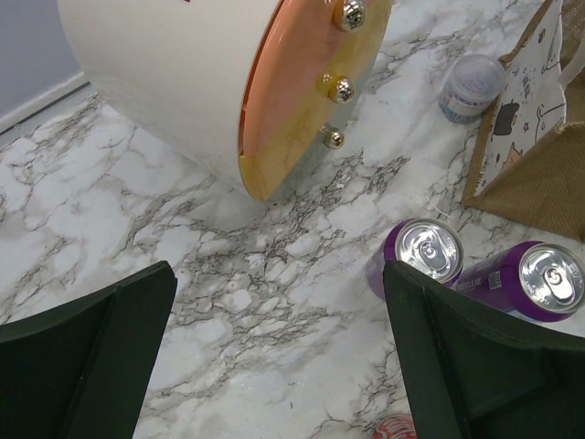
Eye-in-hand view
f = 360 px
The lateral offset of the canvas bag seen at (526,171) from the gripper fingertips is 22.3 cm to the right.
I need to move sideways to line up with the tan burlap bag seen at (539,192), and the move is 25.3 cm to the right.
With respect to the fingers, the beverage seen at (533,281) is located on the right.
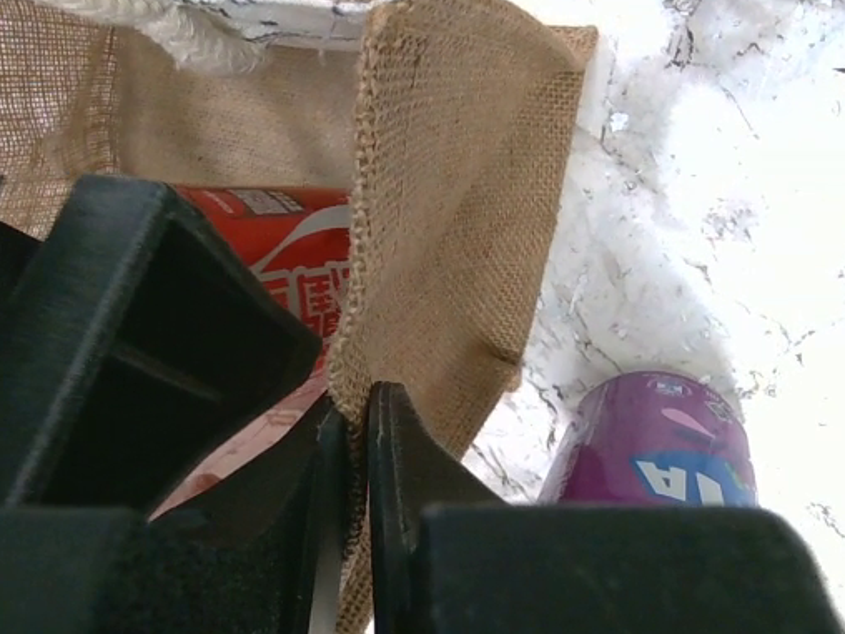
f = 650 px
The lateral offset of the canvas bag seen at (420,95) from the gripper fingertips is 1.2 cm to the right.
